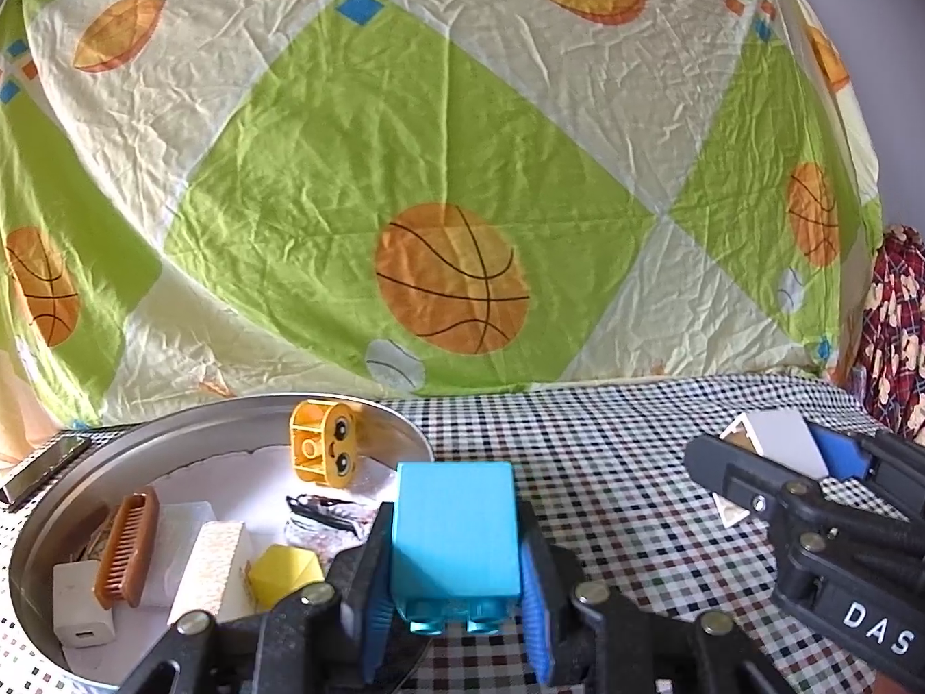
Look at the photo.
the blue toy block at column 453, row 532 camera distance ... 0.100 metres.
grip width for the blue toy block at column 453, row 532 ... 0.031 metres.
